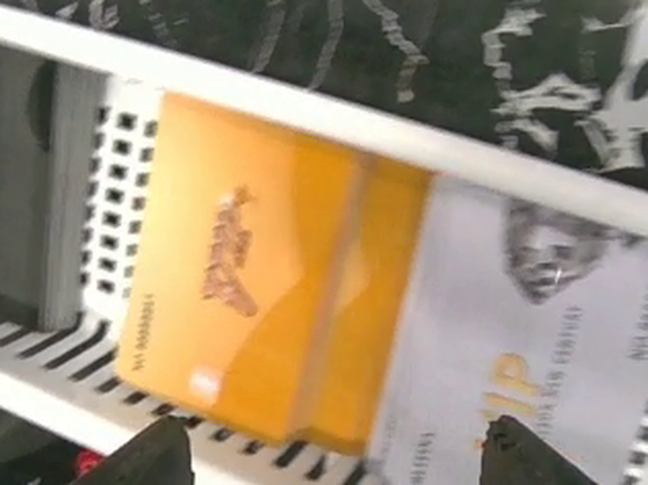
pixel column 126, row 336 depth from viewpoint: 25.2 centimetres
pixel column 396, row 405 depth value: 22.6 centimetres
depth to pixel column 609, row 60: 21.1 centimetres
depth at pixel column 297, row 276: 22.8 centimetres
